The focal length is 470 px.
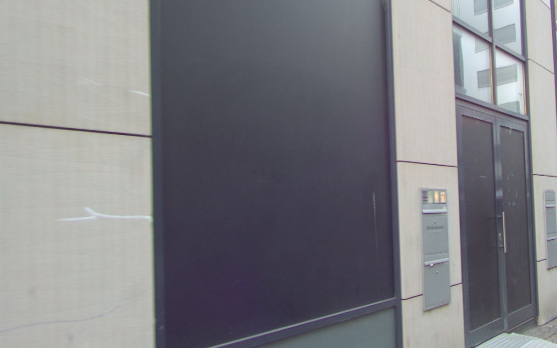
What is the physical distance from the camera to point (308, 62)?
294cm

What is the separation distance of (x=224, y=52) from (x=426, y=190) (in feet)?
6.78

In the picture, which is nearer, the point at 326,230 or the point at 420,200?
the point at 326,230

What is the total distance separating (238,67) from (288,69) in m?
0.39

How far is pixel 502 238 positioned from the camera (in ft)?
15.9

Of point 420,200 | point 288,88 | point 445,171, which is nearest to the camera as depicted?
point 288,88

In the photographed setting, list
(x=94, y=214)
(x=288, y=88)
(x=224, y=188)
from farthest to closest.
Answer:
(x=288, y=88)
(x=224, y=188)
(x=94, y=214)

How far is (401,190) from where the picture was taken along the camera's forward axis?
11.6 ft

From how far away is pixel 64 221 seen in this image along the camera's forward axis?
73.2 inches

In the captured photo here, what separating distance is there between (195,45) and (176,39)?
0.12 meters

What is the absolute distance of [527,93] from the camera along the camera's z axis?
5610 millimetres

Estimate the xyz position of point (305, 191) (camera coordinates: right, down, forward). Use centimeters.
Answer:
(16, 10, 283)

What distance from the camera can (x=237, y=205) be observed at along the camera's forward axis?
2.49 metres

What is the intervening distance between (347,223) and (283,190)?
0.56 metres

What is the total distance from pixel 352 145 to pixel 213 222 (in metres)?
1.24

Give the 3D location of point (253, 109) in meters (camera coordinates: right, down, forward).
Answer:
(-0.14, -0.34, 2.60)

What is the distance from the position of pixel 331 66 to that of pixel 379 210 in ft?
3.40

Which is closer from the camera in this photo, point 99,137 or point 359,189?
point 99,137

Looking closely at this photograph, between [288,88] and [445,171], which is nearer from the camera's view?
[288,88]

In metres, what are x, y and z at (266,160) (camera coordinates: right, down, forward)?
(-0.07, -0.07, 2.65)

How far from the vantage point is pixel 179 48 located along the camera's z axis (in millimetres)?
2307

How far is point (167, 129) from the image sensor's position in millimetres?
2221

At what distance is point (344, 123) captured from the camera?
3.11 m
